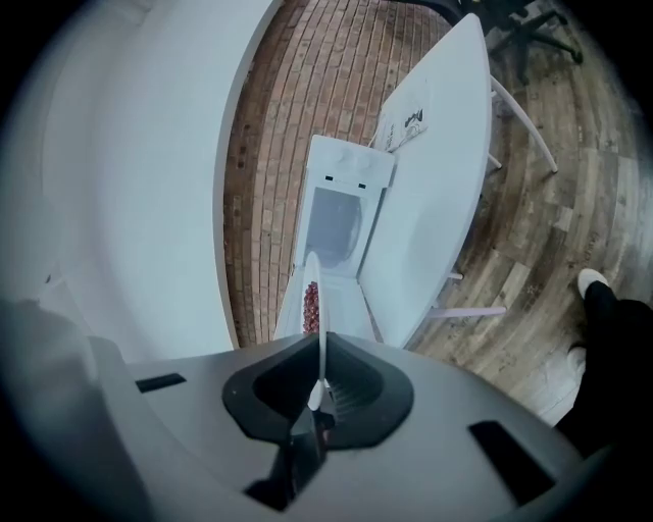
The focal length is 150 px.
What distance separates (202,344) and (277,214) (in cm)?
119.8

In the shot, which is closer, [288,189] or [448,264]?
[448,264]

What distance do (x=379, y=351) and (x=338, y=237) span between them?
0.487 meters

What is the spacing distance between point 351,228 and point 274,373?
0.514 m

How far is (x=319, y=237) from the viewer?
21.32 inches

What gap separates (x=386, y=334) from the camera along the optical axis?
0.330 meters

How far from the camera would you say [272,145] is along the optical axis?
0.609 metres

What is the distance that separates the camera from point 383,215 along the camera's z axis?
0.456 m

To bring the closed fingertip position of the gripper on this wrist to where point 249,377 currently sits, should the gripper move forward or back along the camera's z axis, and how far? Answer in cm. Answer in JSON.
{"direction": "back", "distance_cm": 5.7}

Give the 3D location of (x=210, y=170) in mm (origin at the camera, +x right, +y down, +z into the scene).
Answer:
(-494, -383, 513)

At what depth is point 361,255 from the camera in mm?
544

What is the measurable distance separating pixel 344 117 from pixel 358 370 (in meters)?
0.877

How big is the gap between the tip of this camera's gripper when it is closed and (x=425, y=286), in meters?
0.225

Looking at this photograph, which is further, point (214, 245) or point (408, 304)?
point (214, 245)

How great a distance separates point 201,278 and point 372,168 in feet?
3.162

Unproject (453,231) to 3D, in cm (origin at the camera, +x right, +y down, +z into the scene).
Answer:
(19.4, -4.3, 19.5)

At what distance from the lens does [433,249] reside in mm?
236

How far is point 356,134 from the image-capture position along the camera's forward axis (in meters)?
0.599

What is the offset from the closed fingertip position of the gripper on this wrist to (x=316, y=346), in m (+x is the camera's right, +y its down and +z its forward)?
(0.001, 0.005, -0.011)

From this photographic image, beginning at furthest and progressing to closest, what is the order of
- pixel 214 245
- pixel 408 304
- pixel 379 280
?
1. pixel 214 245
2. pixel 379 280
3. pixel 408 304

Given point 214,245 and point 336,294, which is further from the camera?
point 214,245

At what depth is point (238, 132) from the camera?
56.2 cm

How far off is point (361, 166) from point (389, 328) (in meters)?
0.433

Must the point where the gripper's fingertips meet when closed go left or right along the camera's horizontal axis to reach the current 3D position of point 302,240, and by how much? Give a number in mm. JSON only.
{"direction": "left", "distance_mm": 73}

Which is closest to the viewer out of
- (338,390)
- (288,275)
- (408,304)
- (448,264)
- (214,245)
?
(338,390)

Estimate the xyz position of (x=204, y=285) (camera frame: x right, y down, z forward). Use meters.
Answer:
(-0.694, 0.147, 0.740)

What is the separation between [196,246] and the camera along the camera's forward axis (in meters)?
0.643
